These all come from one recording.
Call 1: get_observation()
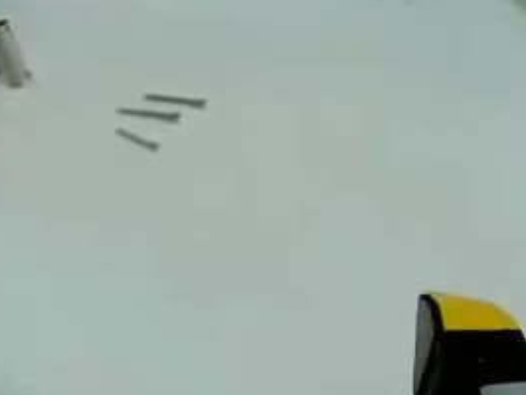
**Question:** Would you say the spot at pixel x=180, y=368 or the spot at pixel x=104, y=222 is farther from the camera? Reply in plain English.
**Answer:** That's the spot at pixel x=104, y=222.

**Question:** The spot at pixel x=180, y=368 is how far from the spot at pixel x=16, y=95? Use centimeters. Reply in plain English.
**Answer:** Estimated: 29.1 centimeters.

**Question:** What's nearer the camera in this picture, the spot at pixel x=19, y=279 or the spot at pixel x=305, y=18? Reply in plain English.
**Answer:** That would be the spot at pixel x=19, y=279.

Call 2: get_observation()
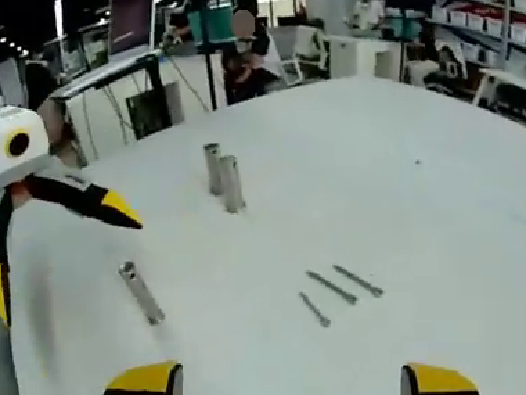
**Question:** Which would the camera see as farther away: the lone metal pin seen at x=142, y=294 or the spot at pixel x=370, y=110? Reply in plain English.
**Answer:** The spot at pixel x=370, y=110 sits farther back.

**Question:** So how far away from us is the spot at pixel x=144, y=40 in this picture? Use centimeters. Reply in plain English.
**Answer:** It's about 61.8 centimeters away.

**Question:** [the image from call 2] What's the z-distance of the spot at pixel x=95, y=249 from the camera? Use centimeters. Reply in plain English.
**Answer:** The camera is 31.1 centimeters from the spot at pixel x=95, y=249.

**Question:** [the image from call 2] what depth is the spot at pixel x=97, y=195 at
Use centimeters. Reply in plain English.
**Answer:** The camera is 25.5 centimeters from the spot at pixel x=97, y=195.

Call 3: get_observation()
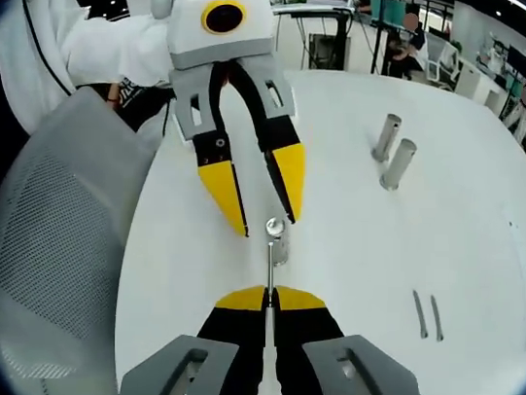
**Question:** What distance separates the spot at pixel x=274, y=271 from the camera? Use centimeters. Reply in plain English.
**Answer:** The depth is 17.5 centimeters.

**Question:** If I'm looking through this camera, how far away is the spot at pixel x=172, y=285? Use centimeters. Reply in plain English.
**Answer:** 17.0 centimeters from the camera.

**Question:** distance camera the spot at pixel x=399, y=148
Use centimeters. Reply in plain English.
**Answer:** It's about 17.7 centimeters away.

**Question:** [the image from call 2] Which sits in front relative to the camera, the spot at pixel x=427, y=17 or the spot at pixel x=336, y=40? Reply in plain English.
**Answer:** The spot at pixel x=336, y=40 is closer to the camera.

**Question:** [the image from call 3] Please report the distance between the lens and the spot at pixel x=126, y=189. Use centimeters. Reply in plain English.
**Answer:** The spot at pixel x=126, y=189 sits about 24.1 centimeters away.

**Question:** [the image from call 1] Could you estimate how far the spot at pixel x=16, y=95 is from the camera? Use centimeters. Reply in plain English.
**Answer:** About 32.8 centimeters.

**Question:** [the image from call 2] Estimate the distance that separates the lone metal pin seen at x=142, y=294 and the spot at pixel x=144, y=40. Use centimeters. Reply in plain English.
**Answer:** Around 65.6 centimeters.

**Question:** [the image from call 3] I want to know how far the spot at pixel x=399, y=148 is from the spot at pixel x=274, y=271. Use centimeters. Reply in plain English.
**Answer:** I get 17.5 centimeters.

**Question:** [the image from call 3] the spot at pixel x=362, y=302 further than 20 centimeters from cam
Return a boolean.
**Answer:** False

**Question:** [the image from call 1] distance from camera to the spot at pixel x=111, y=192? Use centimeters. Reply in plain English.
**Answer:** Around 25.6 centimeters.

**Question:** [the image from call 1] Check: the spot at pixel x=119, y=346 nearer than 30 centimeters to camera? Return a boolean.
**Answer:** True

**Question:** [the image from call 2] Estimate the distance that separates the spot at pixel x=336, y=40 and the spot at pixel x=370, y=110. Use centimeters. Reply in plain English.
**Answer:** Just about 294.8 centimeters.

